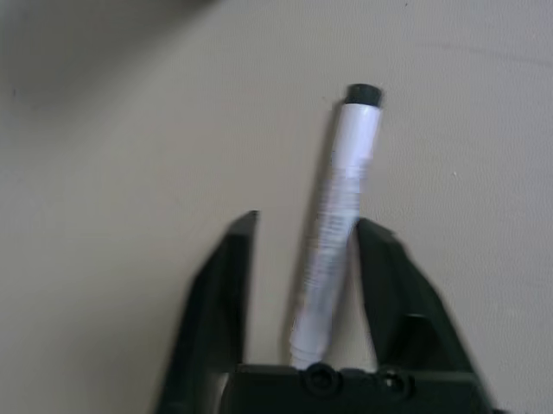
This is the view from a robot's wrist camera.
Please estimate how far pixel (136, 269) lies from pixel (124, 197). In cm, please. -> approx 3.2cm
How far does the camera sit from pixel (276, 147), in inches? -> Roughly 5.4in from the viewpoint.
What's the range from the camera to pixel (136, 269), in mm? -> Depth: 147mm.
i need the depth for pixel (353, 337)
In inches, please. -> Estimated at 5.1in.
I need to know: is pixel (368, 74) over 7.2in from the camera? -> no
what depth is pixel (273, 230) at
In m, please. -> Somewhere near 0.135m.
